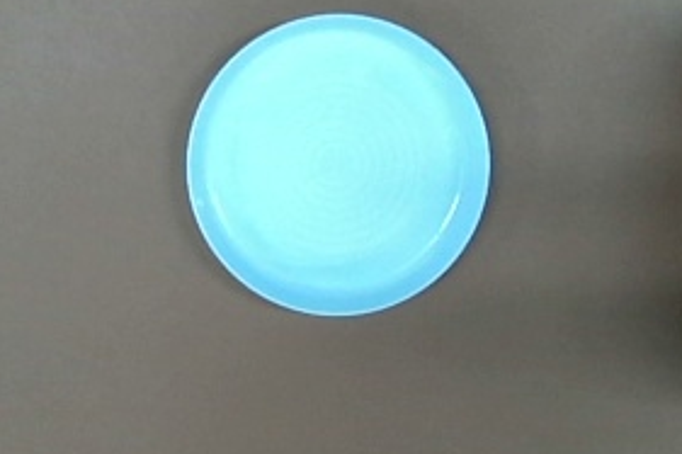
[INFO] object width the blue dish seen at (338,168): 0.189 meters
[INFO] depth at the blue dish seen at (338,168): 0.591 meters
